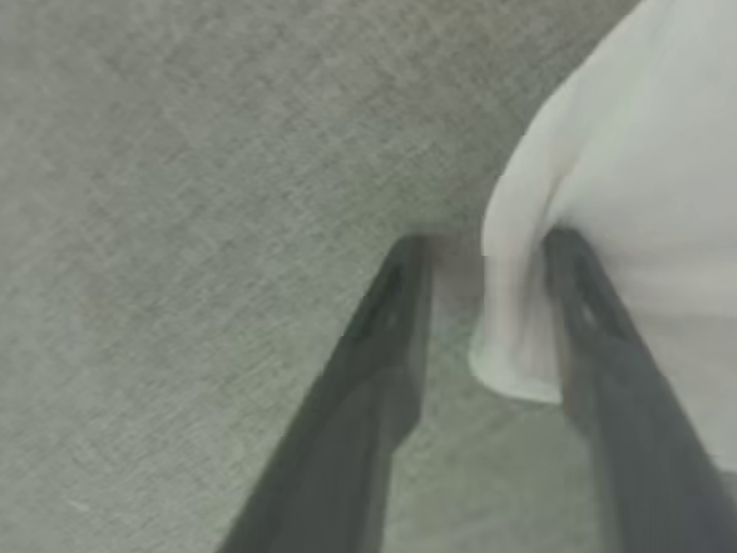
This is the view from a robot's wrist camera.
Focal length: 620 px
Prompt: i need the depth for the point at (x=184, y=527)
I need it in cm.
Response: 16.2 cm

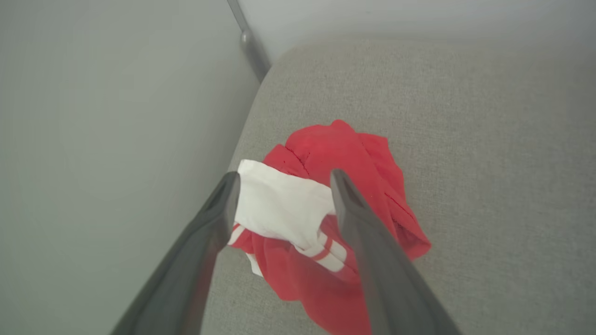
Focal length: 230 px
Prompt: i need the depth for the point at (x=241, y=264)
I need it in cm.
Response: 25.8 cm

